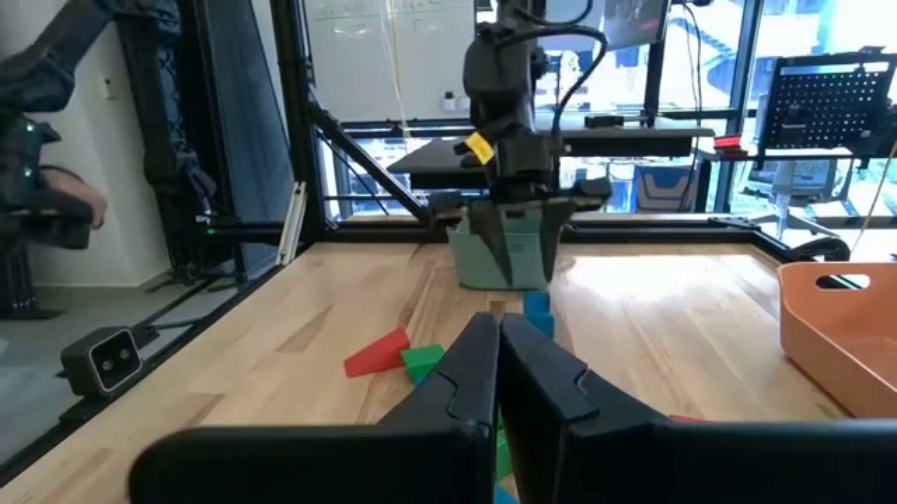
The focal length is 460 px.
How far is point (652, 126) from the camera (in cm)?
108.5
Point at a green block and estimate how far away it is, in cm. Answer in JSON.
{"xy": [422, 357], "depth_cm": 40.9}
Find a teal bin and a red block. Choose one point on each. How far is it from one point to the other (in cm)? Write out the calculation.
Teal bin: at (478, 270), depth ≈ 58.0 cm
Red block: at (379, 357), depth ≈ 42.7 cm
Gap across the image ≈ 12.5 cm
Depth gap = 58.0 - 42.7 = 15.3 cm
Straight-line distance = √(gap across the image² + depth gap²) = √(12.5² + 15.3²) = 19.8 cm
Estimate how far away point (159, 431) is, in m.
0.355
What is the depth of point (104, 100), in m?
2.530
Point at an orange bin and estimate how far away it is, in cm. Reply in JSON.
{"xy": [838, 322], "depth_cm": 43.3}
